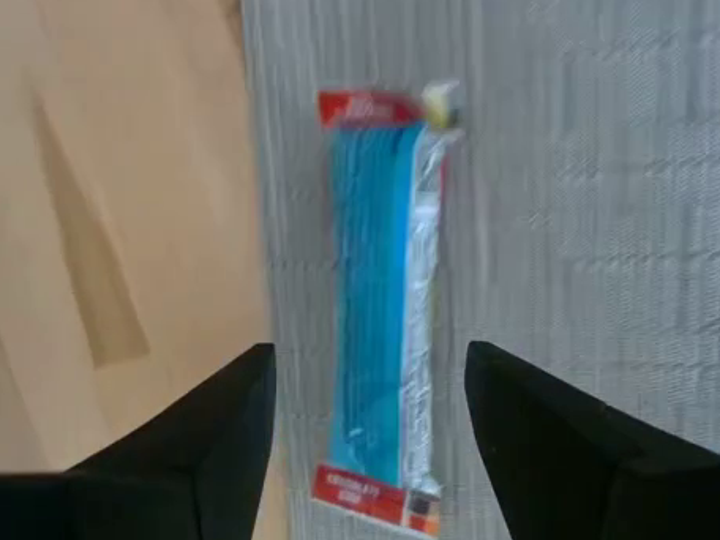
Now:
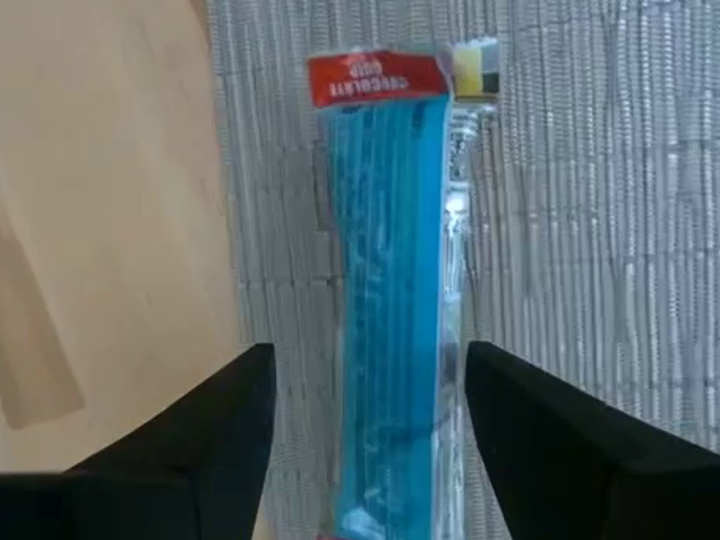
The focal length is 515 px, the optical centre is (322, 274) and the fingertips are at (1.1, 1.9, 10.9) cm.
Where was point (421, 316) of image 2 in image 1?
[392, 297]
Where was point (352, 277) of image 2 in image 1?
[343, 264]
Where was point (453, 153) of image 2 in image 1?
[422, 171]
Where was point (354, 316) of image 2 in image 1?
[343, 295]
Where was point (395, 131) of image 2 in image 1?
[379, 152]
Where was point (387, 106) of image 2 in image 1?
[374, 132]
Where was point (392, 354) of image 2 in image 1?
[370, 326]
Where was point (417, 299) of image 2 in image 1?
[390, 284]
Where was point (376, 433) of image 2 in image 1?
[358, 386]
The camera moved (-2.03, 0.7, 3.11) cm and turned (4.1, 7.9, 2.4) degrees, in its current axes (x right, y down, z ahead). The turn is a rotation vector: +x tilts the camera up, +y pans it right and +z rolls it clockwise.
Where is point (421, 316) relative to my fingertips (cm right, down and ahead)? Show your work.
Same point in image 1: (392, 297)
Lens distortion: small
Corrected for the turn = (392, 297) rotated by (-4.1, -7.9, -2.4) degrees = (322, 332)
Parallax in x = 322 - 421 = -99 px
Pixels from centre = 322 - 322 = 0 px
Depth = (focal length * move right - pixels from centre * move ahead) / parallax = (515 * (-2.03) - 0 * 3.11) / (-99) = (-1045.45 - 0) / (-99) = -1045.45 / (-99) = 10.6 cm
Right of the camera = (x - centre x) * depth / focal length = (421 - 322) * 10.6 / 515 = 2.0 cm
Down from the camera = (y - centre y) * depth / focal length = (316 - 274) * 10.6 / 515 = 0.9 cm
From the fingertips = (right, down, depth) - fingertips = (2.0, 0.9, 10.6) - (1.1, 1.9, 10.9) = (0.9, -1.0, -0.3) cm
Between the fingers? maybe
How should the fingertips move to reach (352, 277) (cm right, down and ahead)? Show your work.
Same point in image 1: (343, 264)
Lens distortion: small
Corrected for the turn = (343, 264) rotated by (-4.1, -7.9, -2.4) degrees = (272, 302)
Parallax in x = 272 - 352 = -80 px
Pixels from centre = 272 - 322 = -50 px
Depth = (focal length * move right - pixels from centre * move ahead) / parallax = (515 * (-2.03) - (-50) * 3.11) / (-80) = (-1045.45 - (-155.5)) / (-80) = -889.95 / (-80) = 11.1 cm
Right of the camera = (x - centre x) * depth / focal length = (352 - 322) * 11.1 / 515 = 0.6 cm
Down from the camera = (y - centre y) * depth / focal length = (277 - 274) * 11.1 / 515 = 0.1 cm
From the fingertips = (right, down, depth) - fingertips = (0.6, 0.1, 11.1) - (1.1, 1.9, 10.9) = (-0.5, -1.8, 0.2) cm
Between the fingers? maybe
